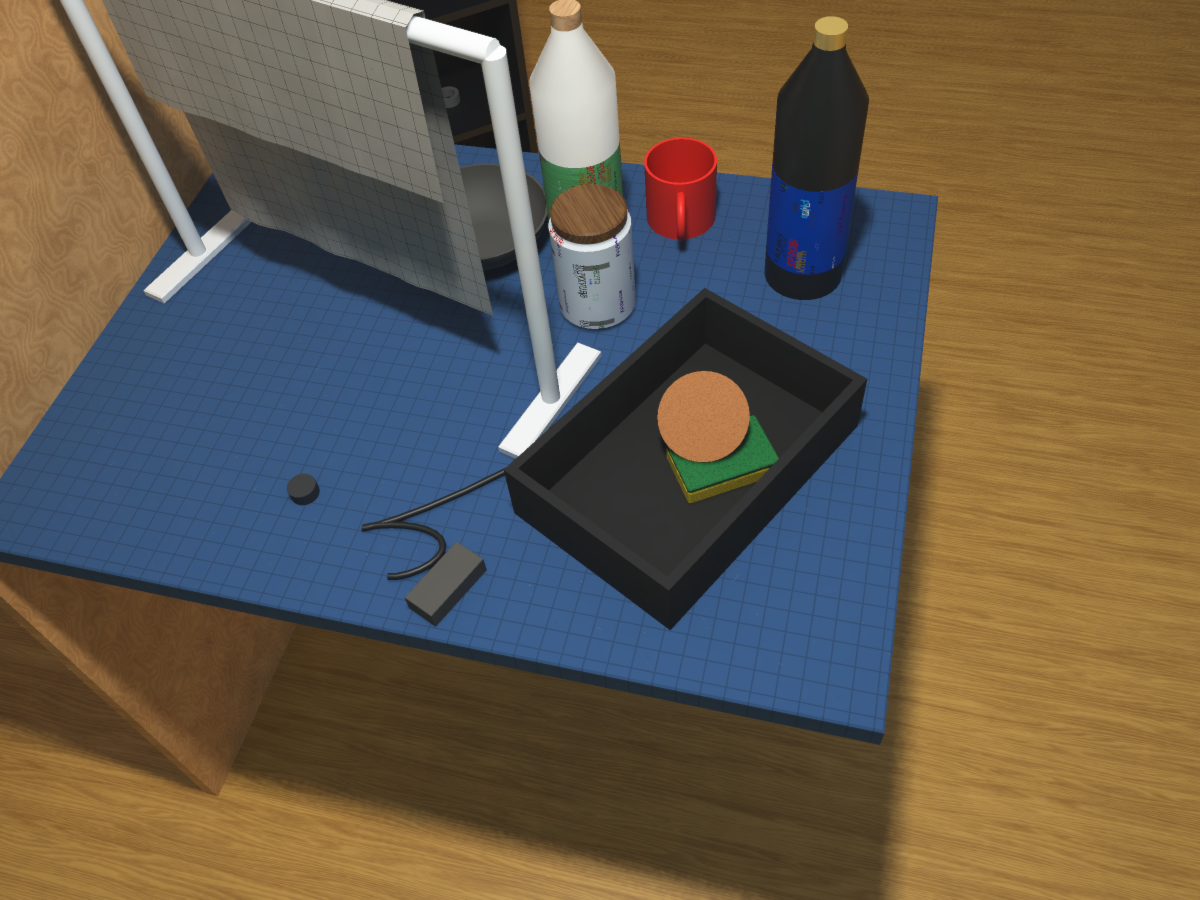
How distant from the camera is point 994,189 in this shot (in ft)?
7.827

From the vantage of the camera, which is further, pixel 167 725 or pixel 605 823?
pixel 605 823

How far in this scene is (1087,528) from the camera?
185.9cm

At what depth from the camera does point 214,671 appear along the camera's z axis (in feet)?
5.292

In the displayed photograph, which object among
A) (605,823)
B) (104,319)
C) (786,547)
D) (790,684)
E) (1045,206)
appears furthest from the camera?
(1045,206)

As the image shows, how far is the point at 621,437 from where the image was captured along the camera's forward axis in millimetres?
1098

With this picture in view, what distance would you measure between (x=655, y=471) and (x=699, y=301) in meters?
0.185

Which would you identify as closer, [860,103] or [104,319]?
[860,103]

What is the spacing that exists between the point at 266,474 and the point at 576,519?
359 millimetres

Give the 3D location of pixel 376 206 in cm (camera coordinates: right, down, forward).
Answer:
(-22.2, -24.1, 105.7)

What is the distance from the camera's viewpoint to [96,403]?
118.0 centimetres

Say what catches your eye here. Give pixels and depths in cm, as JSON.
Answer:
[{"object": "mug", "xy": [685, 200], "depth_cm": 122.2}, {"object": "block", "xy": [445, 584], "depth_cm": 98.7}]

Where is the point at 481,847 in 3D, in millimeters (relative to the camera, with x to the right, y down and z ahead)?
(-179, 600, 1608)

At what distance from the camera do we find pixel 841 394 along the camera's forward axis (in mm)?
1020

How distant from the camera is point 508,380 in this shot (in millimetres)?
1158

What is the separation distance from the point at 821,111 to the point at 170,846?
142.4 centimetres

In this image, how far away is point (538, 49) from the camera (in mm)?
2829

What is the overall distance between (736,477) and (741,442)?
0.040 m
